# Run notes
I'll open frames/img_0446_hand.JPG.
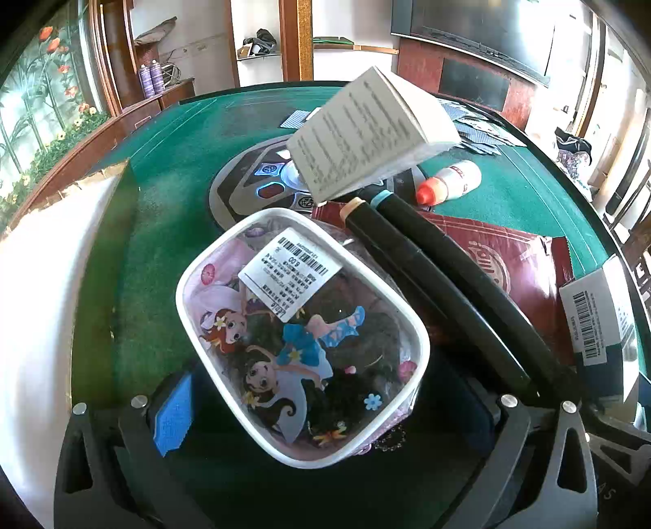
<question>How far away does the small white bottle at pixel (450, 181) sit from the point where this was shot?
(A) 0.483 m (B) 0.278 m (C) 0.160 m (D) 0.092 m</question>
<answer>(C)</answer>
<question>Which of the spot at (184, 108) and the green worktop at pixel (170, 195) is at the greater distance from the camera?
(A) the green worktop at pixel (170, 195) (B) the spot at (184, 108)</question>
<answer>(B)</answer>
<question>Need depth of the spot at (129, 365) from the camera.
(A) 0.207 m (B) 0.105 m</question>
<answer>(B)</answer>
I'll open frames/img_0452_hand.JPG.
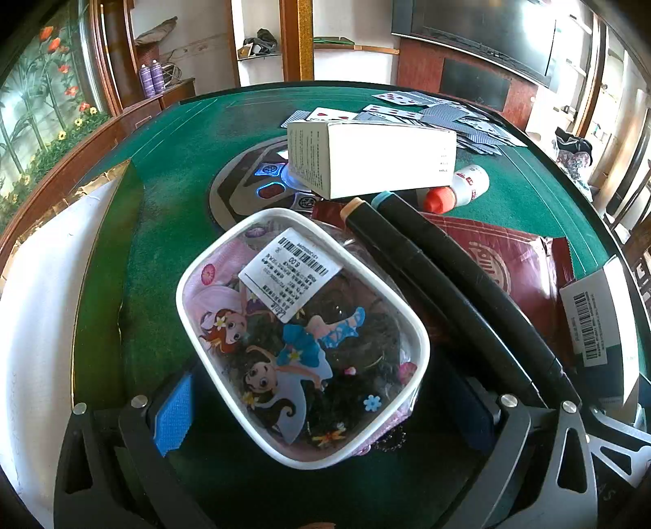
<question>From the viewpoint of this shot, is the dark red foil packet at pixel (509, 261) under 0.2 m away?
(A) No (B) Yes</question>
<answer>(B)</answer>
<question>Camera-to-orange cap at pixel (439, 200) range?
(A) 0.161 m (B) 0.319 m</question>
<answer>(A)</answer>
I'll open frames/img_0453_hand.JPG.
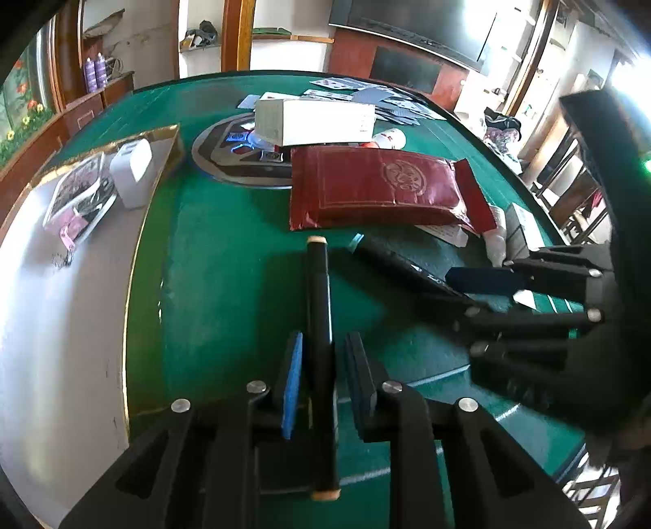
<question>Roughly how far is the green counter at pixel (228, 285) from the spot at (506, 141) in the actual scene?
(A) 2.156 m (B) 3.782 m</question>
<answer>(A)</answer>
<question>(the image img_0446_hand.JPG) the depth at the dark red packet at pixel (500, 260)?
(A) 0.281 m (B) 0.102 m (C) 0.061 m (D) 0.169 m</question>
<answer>(B)</answer>
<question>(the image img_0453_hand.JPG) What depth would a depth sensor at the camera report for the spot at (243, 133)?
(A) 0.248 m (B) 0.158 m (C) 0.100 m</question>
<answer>(A)</answer>
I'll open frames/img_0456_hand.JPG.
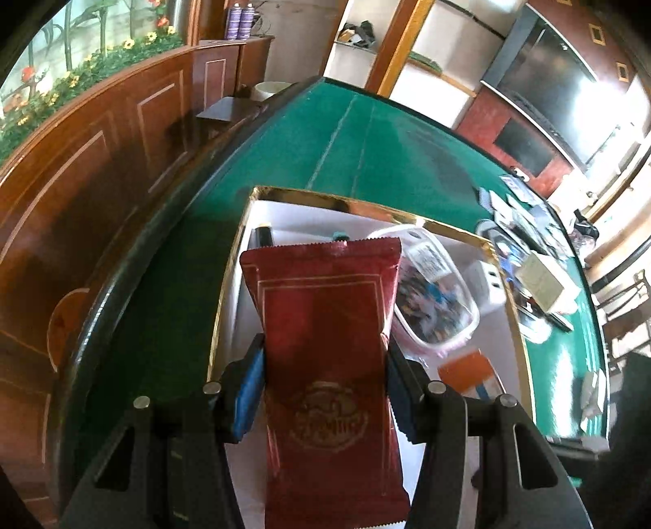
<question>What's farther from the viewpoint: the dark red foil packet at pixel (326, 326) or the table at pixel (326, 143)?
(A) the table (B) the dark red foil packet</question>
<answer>(A)</answer>
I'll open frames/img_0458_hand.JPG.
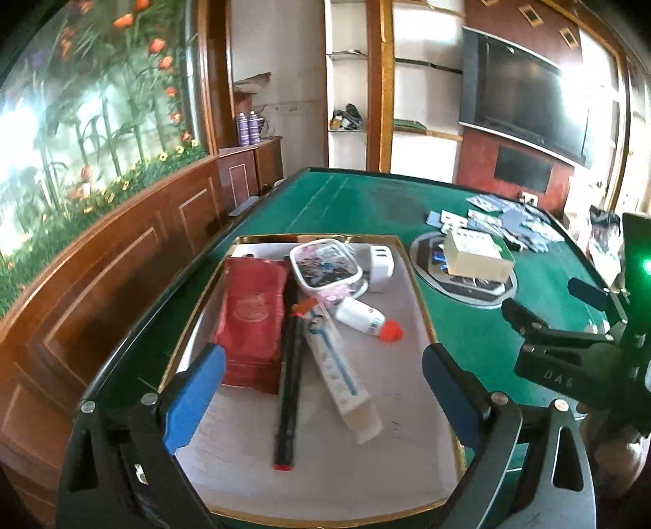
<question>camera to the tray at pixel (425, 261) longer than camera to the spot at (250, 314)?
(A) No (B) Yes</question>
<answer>(B)</answer>
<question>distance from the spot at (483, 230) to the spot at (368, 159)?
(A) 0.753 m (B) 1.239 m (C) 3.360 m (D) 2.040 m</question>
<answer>(B)</answer>
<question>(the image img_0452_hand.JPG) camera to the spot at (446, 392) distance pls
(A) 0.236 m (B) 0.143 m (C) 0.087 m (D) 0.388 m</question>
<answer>(C)</answer>
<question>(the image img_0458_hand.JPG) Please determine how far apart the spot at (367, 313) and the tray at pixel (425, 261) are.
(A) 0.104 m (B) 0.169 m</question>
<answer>(B)</answer>
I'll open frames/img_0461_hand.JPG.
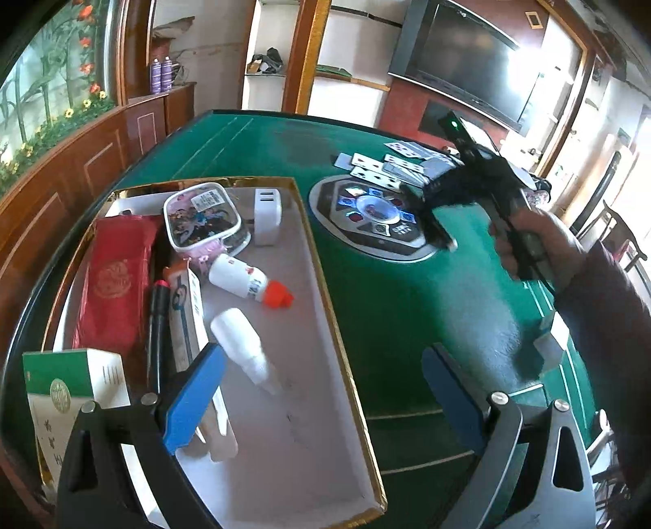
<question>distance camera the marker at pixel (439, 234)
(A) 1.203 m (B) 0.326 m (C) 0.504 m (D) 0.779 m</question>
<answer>(B)</answer>
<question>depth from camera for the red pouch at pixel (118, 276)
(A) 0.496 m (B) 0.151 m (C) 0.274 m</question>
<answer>(B)</answer>
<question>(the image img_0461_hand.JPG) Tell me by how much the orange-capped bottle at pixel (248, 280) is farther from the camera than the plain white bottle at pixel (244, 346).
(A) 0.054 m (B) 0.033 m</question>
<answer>(B)</answer>
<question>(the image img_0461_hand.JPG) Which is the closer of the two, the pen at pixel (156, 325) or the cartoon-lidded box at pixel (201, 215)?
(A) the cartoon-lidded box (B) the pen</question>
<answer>(B)</answer>
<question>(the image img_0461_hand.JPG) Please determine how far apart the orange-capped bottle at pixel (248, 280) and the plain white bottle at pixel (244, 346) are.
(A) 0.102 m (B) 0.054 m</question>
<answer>(B)</answer>
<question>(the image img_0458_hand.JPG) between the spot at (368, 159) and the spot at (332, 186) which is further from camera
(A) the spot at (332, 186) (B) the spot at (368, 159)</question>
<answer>(B)</answer>
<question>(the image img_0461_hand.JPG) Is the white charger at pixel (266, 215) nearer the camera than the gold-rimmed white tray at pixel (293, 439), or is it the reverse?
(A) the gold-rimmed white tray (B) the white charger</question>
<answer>(A)</answer>
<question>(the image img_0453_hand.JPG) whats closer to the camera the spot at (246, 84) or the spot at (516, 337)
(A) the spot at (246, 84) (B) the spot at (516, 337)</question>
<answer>(B)</answer>
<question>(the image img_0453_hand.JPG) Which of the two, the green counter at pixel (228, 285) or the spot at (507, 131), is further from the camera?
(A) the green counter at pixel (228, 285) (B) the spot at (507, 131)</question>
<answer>(B)</answer>
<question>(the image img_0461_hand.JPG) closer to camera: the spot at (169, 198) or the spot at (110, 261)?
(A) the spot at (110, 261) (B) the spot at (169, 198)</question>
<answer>(A)</answer>
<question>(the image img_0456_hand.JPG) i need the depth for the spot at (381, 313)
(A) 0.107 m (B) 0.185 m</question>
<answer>(A)</answer>
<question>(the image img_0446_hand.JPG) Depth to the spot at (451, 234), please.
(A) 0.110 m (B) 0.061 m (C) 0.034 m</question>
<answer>(A)</answer>
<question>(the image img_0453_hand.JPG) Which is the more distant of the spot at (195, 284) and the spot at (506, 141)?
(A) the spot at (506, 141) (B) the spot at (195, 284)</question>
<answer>(A)</answer>
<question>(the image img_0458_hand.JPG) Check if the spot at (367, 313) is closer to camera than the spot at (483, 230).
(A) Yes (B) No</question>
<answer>(A)</answer>
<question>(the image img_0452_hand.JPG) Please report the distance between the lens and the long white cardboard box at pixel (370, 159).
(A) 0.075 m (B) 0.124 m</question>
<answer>(B)</answer>
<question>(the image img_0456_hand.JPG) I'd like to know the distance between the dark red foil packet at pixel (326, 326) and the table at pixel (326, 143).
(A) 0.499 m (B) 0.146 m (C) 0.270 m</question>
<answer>(C)</answer>
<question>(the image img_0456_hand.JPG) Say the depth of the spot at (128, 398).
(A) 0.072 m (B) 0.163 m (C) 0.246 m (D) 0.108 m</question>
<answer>(D)</answer>
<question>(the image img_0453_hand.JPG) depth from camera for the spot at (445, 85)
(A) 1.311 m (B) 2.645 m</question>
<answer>(A)</answer>
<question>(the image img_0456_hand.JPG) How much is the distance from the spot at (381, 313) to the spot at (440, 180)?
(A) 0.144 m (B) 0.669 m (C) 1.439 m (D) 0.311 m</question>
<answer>(D)</answer>
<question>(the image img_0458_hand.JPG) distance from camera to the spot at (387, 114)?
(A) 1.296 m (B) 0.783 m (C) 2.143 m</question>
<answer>(A)</answer>
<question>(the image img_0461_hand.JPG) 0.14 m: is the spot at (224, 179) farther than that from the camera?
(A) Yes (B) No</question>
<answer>(A)</answer>
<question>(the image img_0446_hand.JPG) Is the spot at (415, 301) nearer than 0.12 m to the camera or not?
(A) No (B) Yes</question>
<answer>(B)</answer>
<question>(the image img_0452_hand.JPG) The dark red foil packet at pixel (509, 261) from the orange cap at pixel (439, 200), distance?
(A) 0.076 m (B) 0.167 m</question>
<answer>(A)</answer>
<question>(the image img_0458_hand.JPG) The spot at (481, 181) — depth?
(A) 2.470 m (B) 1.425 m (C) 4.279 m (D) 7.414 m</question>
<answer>(B)</answer>
